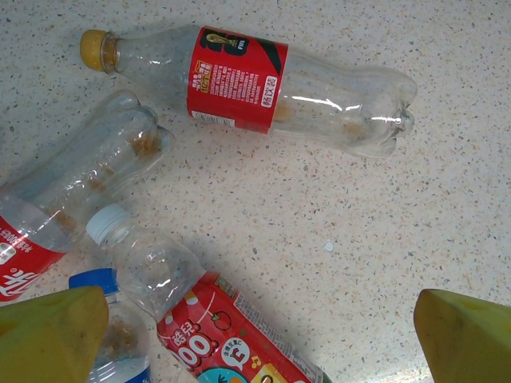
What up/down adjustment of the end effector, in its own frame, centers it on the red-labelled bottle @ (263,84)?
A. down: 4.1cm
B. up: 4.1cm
B.
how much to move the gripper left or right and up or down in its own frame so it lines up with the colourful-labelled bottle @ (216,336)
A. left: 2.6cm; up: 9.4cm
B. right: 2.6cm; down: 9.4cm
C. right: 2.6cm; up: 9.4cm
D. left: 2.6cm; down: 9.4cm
D.
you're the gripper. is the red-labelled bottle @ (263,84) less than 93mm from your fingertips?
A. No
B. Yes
A.
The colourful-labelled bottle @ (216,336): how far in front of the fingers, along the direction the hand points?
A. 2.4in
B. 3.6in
A.
